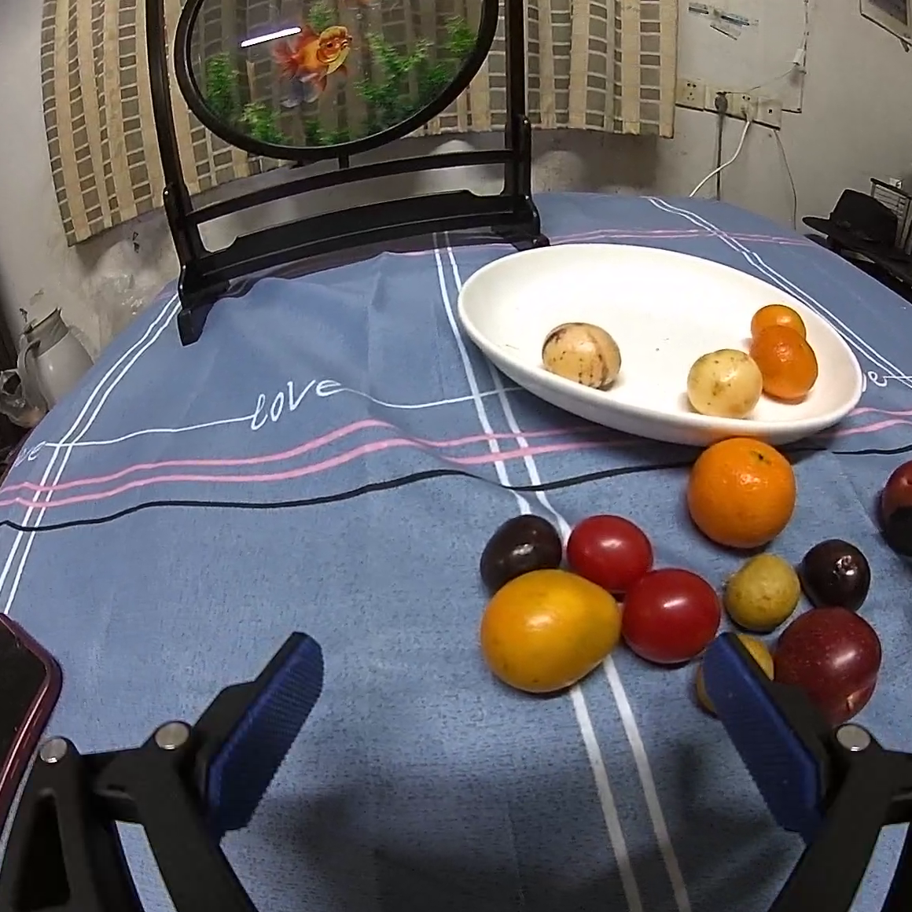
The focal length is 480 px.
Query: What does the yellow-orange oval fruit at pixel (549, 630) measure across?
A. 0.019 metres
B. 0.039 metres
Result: B
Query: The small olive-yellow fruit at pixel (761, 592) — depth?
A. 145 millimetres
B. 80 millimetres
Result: A
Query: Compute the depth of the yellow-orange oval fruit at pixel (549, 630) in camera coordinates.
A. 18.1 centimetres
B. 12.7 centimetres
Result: B
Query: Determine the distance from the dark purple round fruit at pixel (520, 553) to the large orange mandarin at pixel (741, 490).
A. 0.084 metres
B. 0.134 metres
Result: A
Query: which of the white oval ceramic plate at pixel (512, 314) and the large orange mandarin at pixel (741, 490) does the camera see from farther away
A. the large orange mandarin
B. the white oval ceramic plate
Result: B
